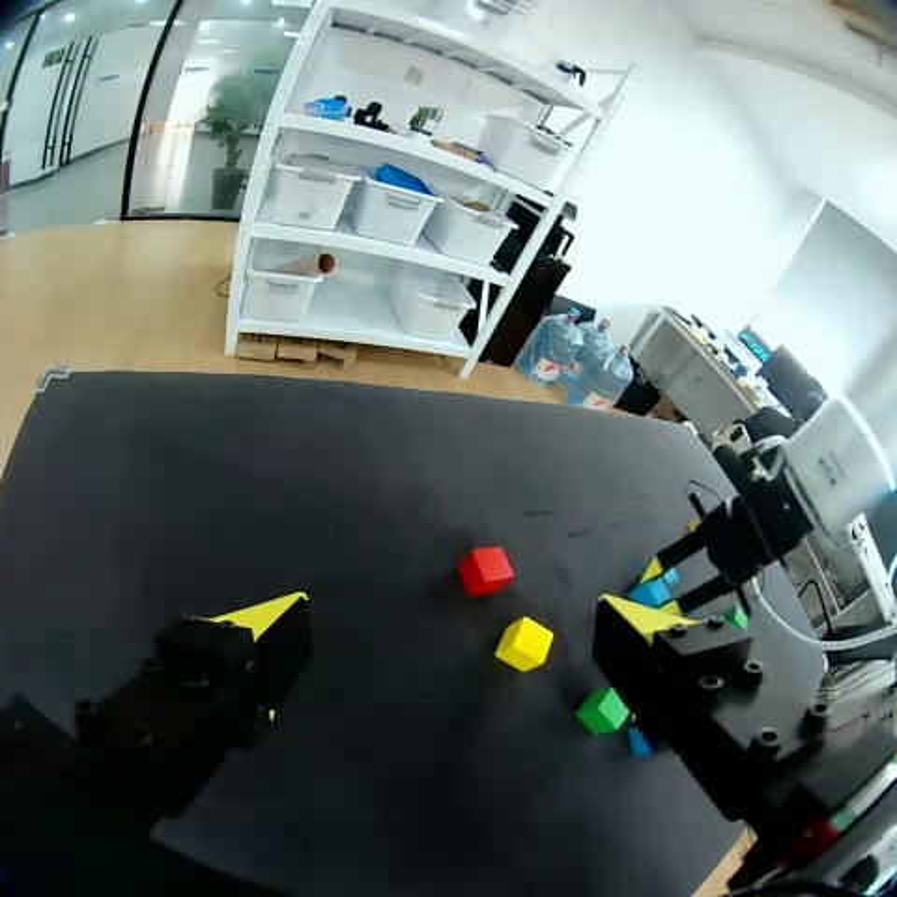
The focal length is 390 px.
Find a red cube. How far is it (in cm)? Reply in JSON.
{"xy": [484, 570], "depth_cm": 29.8}
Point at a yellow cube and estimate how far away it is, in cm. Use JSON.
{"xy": [527, 640], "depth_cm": 26.9}
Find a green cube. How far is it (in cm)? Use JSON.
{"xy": [602, 711], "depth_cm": 24.6}
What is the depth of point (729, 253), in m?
2.06
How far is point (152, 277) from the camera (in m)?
1.39
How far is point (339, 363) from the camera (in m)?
1.52
